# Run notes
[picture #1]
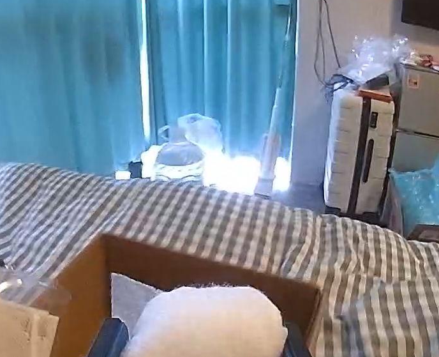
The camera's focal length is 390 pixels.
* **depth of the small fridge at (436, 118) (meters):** 1.6
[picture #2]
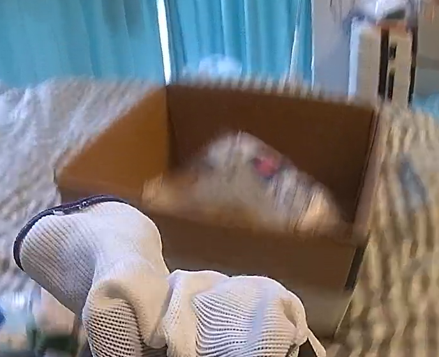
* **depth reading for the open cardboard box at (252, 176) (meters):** 0.3
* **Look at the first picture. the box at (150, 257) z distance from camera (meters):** 0.4
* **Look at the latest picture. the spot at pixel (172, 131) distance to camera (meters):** 0.4
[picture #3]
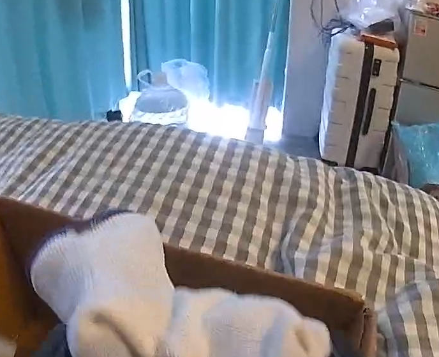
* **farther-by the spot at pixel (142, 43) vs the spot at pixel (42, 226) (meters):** 1.9
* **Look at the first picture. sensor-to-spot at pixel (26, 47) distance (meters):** 1.4
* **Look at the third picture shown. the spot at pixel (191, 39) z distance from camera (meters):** 2.1
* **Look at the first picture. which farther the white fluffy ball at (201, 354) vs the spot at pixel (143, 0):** spot at pixel (143, 0)
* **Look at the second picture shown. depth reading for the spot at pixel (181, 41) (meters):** 2.3
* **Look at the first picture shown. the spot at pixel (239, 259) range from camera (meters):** 0.5
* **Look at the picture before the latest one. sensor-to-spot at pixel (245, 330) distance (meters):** 0.1
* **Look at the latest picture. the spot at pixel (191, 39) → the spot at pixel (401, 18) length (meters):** 1.1
